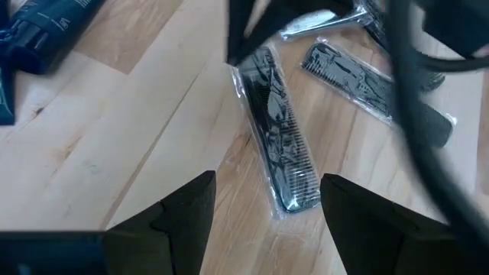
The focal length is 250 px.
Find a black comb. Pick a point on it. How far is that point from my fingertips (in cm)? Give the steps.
Where the fingertips would meet: pixel (268, 180), depth ≈ 10.9 cm
Black comb: pixel (291, 170), depth ≈ 16.7 cm
Forward = object depth - fingertip depth = 16.7 - 10.9 = 5.8 cm
Right of the fingertips ≈ 2.1 cm
Down from the fingertips ≈ 0.3 cm
Total distance = √(forward² + right² + down²) = √(5.8² + 2.1² + 0.3²) = 6.2 cm
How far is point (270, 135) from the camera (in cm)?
17.3
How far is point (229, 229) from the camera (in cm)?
14.9
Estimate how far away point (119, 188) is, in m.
0.15
